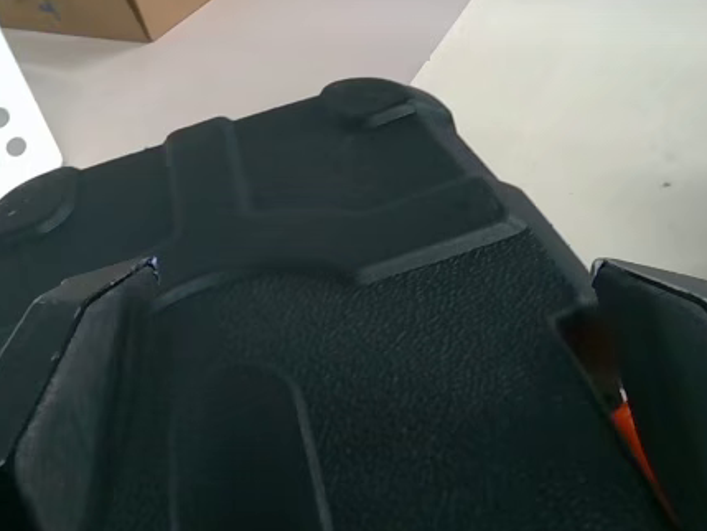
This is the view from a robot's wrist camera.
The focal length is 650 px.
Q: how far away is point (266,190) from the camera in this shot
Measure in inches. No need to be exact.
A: 6 inches.
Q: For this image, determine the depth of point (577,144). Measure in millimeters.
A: 226 millimeters.
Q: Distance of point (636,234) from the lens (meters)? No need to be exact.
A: 0.19 meters.
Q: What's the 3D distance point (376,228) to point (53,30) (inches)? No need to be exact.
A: 14 inches.
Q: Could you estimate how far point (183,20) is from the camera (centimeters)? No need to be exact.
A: 38 centimeters.
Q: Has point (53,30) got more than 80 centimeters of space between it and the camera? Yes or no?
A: No.
